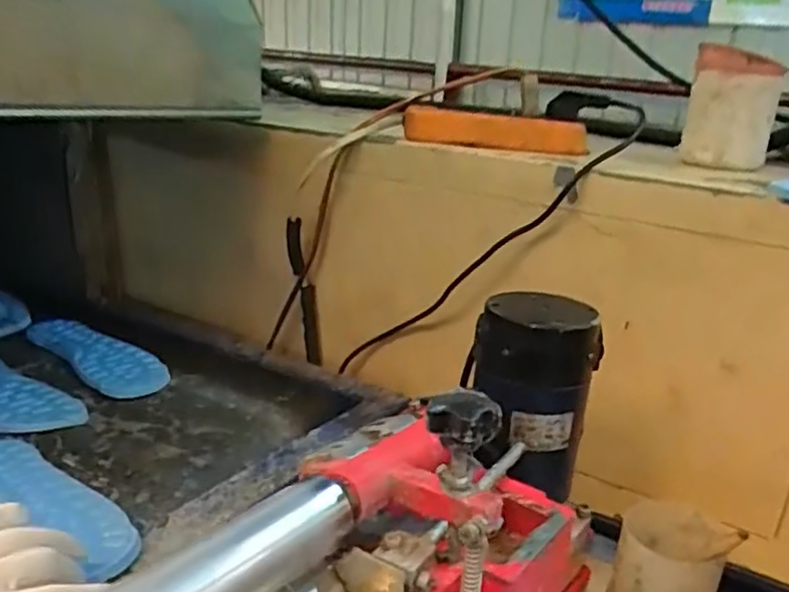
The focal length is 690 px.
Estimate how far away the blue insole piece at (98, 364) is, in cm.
81.9
